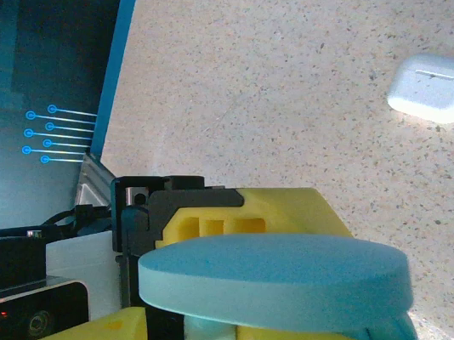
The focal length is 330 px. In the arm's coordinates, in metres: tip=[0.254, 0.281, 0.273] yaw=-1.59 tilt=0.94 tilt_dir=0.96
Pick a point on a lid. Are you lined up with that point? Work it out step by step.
Lid: pixel (279, 281)
Going straight down, the gripper lands at: (191, 323)
Offset right in the image ~ 0.038 m
Offset up in the image ~ 0.020 m
Image right, in the arm's axes = (cos(yaw), sin(yaw)) = (cos(-1.59), sin(-1.59)) = (-0.019, -1.000)
Image up, in the arm's axes = (-sin(yaw), cos(yaw)) = (1.000, -0.019)
Move = offset right * image right + offset up * image up = 0.038 * (-0.019, -1.000) + 0.020 * (1.000, -0.019) = (0.019, -0.038) m
New position = tip + move = (0.254, 0.281) + (0.019, -0.038) = (0.273, 0.243) m
Distance to move = sqrt(0.019**2 + (-0.038)**2) = 0.042 m
Lined up (within 0.02 m)? 0.042 >= 0.02, so no
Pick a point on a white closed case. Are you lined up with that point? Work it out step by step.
White closed case: pixel (425, 87)
Going straight down, the gripper lands at: (191, 323)
Offset right in the image ~ 0.002 m
Offset up in the image ~ 0.119 m
Image right, in the arm's axes = (cos(yaw), sin(yaw)) = (cos(-1.59), sin(-1.59)) = (-0.019, -1.000)
Image up, in the arm's axes = (-sin(yaw), cos(yaw)) = (1.000, -0.019)
Move = offset right * image right + offset up * image up = 0.002 * (-0.019, -1.000) + 0.119 * (1.000, -0.019) = (0.119, -0.004) m
New position = tip + move = (0.254, 0.281) + (0.119, -0.004) = (0.373, 0.277) m
Distance to move = sqrt(0.119**2 + (-0.004)**2) = 0.119 m
Lined up (within 0.02 m)? 0.119 >= 0.02, so no
